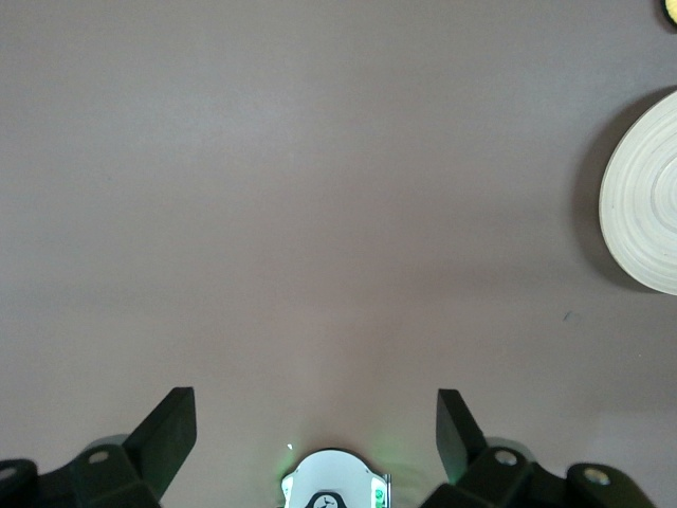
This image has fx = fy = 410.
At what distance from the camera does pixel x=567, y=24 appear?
approx. 543 mm
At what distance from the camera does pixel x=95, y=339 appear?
approx. 702 mm
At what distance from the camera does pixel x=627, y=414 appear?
approx. 676 mm
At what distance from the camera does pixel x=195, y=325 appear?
approx. 683 mm
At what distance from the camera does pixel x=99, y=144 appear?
approx. 620 mm
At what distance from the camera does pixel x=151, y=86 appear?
approx. 594 mm
